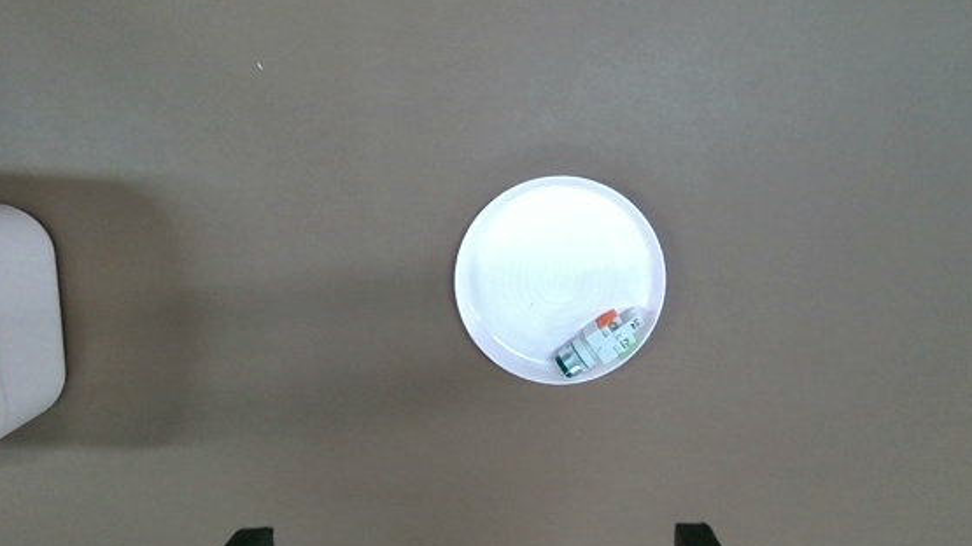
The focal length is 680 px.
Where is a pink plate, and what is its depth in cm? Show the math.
Location: (535, 263)
Endpoints: (454, 280), (666, 280)
Size in pixels = 666 - 454 = 212 px
Physical size ≈ 18.6 cm
Depth = focal length · physical size / size in pixels = 680 · 18.6 / 212 = 59.7 cm
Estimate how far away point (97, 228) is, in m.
0.611
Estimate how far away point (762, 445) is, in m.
0.632
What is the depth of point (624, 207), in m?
0.588
